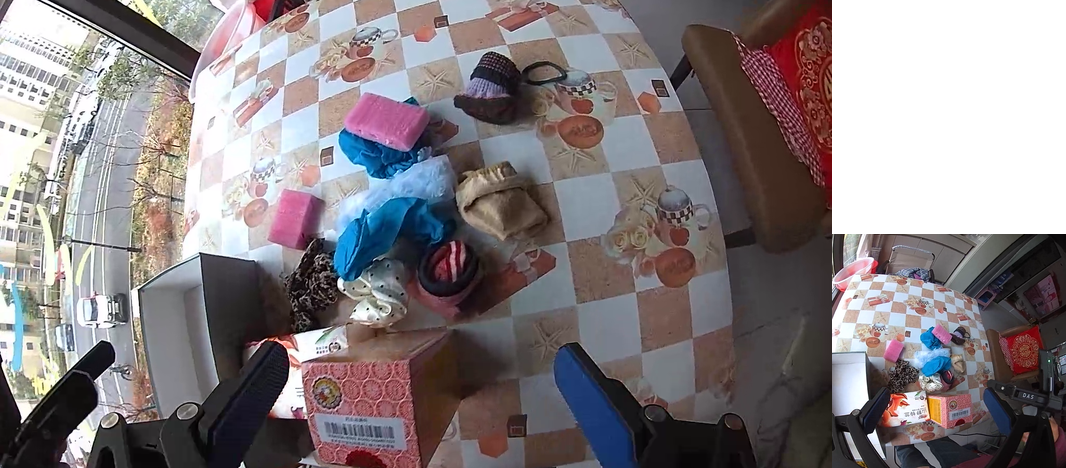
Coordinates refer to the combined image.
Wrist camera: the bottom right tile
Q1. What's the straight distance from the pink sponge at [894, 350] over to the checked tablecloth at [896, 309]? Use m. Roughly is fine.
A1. 0.19 m

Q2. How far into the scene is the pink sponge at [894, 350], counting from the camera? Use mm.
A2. 321 mm

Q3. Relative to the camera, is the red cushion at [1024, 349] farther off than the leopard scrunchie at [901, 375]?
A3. yes

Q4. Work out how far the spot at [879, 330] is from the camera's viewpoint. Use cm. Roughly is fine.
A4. 33 cm

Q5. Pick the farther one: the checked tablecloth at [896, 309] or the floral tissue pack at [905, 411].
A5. the checked tablecloth

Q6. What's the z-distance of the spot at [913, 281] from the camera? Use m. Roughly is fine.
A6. 0.48 m

